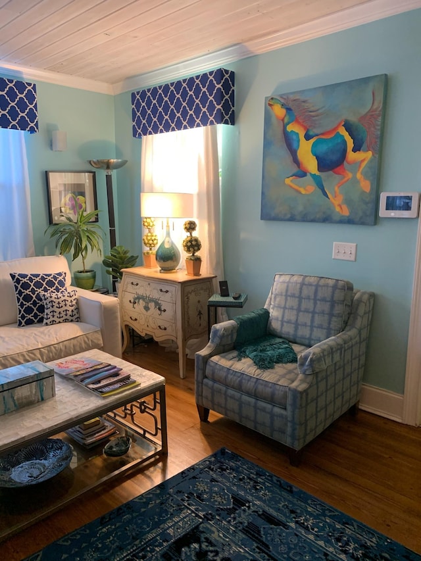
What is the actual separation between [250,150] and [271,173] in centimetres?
31

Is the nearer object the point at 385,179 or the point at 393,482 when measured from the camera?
the point at 393,482

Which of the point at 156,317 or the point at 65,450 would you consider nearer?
the point at 65,450

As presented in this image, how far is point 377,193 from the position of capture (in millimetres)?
2656

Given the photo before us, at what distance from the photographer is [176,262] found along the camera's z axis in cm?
359

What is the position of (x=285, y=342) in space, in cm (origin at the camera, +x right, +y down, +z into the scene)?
(47, 39, 274)

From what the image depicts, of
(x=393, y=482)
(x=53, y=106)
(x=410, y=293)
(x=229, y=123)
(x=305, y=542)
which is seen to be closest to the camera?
(x=305, y=542)

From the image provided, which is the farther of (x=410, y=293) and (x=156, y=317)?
(x=156, y=317)

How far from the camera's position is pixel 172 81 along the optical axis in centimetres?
376

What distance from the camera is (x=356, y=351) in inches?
103

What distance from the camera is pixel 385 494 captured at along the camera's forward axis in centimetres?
210

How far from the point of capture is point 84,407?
204 cm

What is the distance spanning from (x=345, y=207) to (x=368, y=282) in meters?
0.50

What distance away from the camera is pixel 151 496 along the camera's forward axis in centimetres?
207

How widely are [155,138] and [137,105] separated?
1.15ft

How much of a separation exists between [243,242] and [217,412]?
138 cm

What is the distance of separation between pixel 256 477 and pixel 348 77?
238cm

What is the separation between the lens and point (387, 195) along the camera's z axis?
8.55ft

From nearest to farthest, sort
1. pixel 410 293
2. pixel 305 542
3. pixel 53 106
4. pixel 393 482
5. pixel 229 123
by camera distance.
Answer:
pixel 305 542 → pixel 393 482 → pixel 410 293 → pixel 229 123 → pixel 53 106

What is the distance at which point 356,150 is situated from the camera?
8.81 ft

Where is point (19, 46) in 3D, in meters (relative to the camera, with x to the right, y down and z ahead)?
(-1.38, -1.69, 3.17)

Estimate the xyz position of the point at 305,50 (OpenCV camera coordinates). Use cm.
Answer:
(62, -151, 289)

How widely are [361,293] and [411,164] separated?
2.62ft
